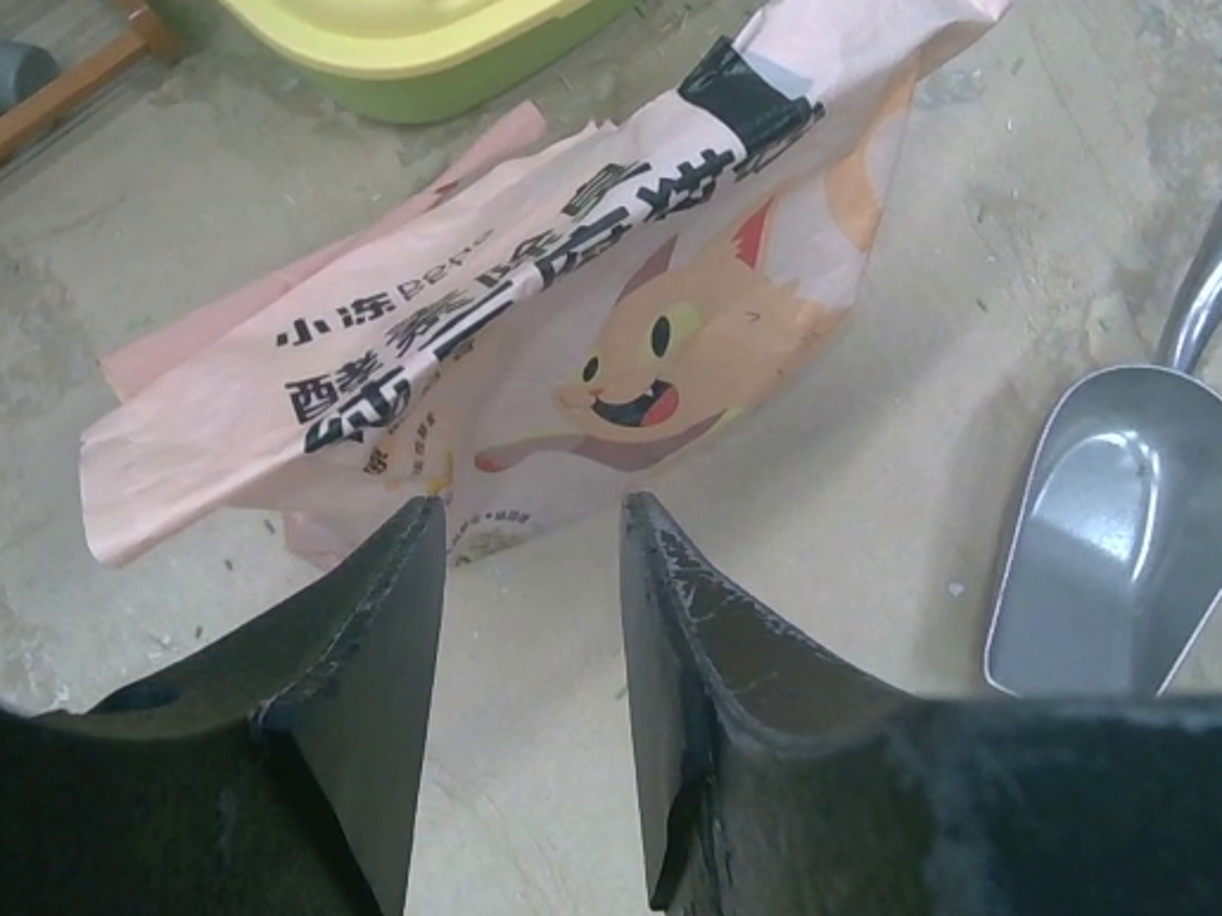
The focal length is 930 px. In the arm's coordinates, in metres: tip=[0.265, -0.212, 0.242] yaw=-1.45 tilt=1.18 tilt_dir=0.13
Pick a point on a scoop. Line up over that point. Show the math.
Scoop: pixel (1147, 480)
Spot straight below the gripper: (564, 618)
Offset right in the image ≈ 0.235 m
Offset up in the image ≈ 0.051 m
Image right, in the arm's axes = (cos(yaw), sin(yaw)) = (cos(-1.45), sin(-1.45)) = (0.121, -0.993)
Image up, in the arm's axes = (-sin(yaw), cos(yaw)) = (0.993, 0.121)
Move = offset right · image right + offset up · image up = 0.235 · (0.121, -0.993) + 0.051 · (0.993, 0.121) = (0.079, -0.227) m
Goal = tip + move = (0.265, -0.212) + (0.079, -0.227) = (0.344, -0.439) m
Distance to move = √(0.079² + (-0.227)²) = 0.240 m
Lined up to begin with (within 0.02 m)? 0.240 ≥ 0.02, so no
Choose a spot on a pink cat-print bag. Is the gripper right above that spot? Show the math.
Pink cat-print bag: pixel (561, 319)
Spot straight below the gripper: (564, 618)
Offset right in the image ≈ 0.002 m
Offset up in the image ≈ 0.065 m
Image right, in the arm's axes = (cos(yaw), sin(yaw)) = (cos(-1.45), sin(-1.45)) = (0.121, -0.993)
Image up, in the arm's axes = (-sin(yaw), cos(yaw)) = (0.993, 0.121)
Move = offset right · image right + offset up · image up = 0.002 · (0.121, -0.993) + 0.065 · (0.993, 0.121) = (0.065, 0.006) m
Goal = tip + move = (0.265, -0.212) + (0.065, 0.006) = (0.330, -0.206) m
Distance to move = √(0.065² + 0.006²) = 0.065 m
Lined up (within 0.02 m)? 0.065 ≥ 0.02, so no
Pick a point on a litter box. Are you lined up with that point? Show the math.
Litter box: pixel (418, 10)
Spot straight below the gripper: (564, 618)
Offset right in the image ≈ -0.049 m
Offset up in the image ≈ 0.199 m
Image right, in the arm's axes = (cos(yaw), sin(yaw)) = (cos(-1.45), sin(-1.45)) = (0.121, -0.993)
Image up, in the arm's axes = (-sin(yaw), cos(yaw)) = (0.993, 0.121)
Move = offset right · image right + offset up · image up = -0.049 · (0.121, -0.993) + 0.199 · (0.993, 0.121) = (0.192, 0.073) m
Goal = tip + move = (0.265, -0.212) + (0.192, 0.073) = (0.457, -0.139) m
Distance to move = √(0.192² + 0.073²) = 0.205 m
Lined up (within 0.02 m)? 0.205 ≥ 0.02, so no
